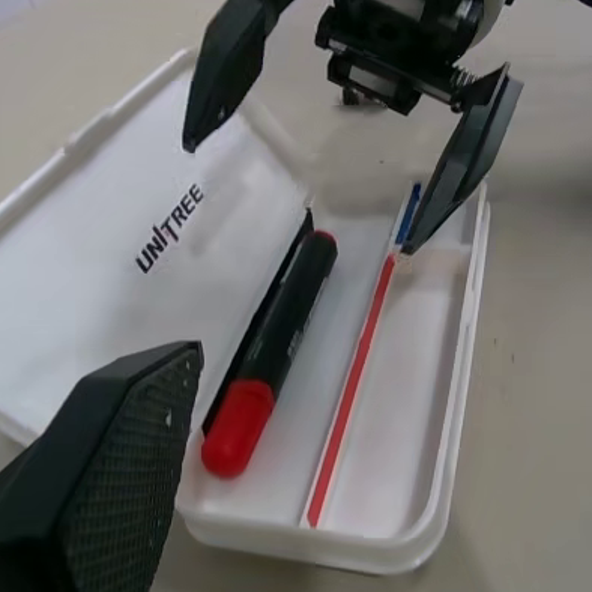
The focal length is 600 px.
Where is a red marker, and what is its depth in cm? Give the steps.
Pixel: (245, 410)
Edges: (251, 345), (291, 363)
Span in pixels = sqrt((291 - 251)**2 + (363 - 345)**2) = 44 px
True span ~ 1.6 cm
Distance from the camera = focal length * true span / span in pixels = 600 * 1.6 / 44 = 21.8 cm
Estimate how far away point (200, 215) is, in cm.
24.4
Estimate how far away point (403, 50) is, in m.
0.225
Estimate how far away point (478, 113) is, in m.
0.208
